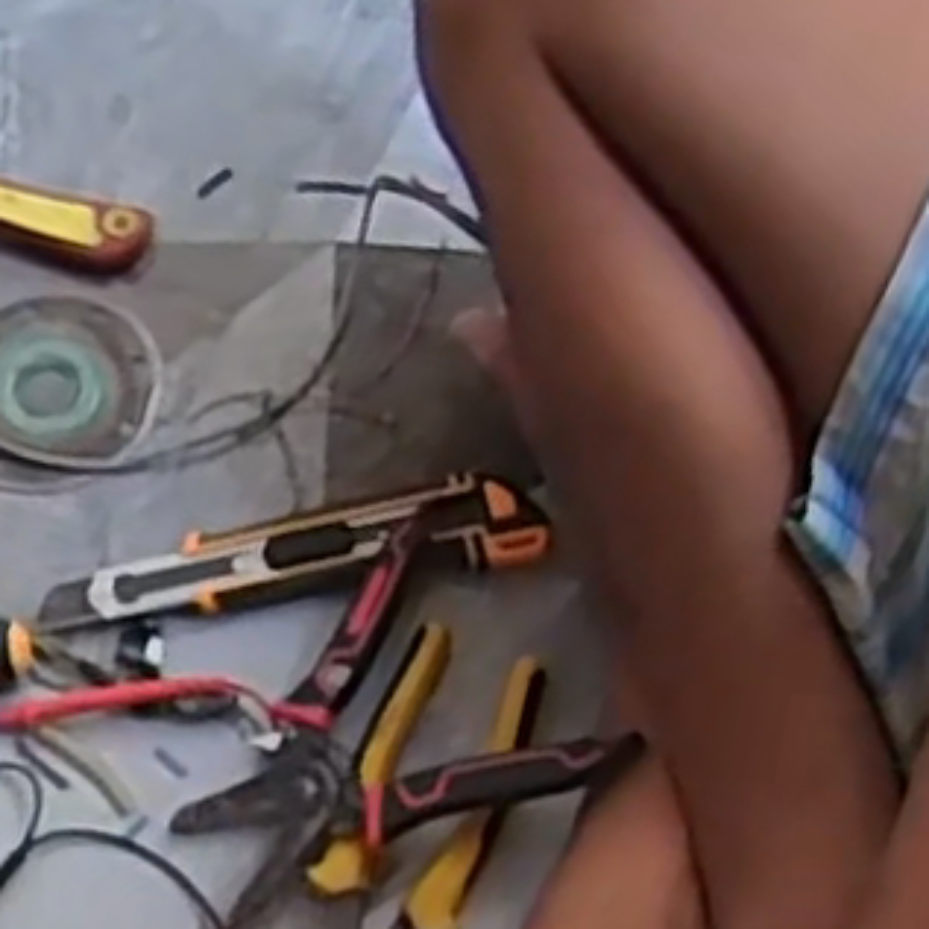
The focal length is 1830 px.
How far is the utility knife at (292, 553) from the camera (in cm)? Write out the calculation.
Edge pixels: (44, 598), (550, 517)
Physical size across the line of sight: about 20.3 cm
Size in the image = sqrt((550 - 44)^2 + (598 - 517)^2) = 512 px
Depth = focal length * physical size / size in the image = 1830 * 20.3 / 512 = 72.6 cm
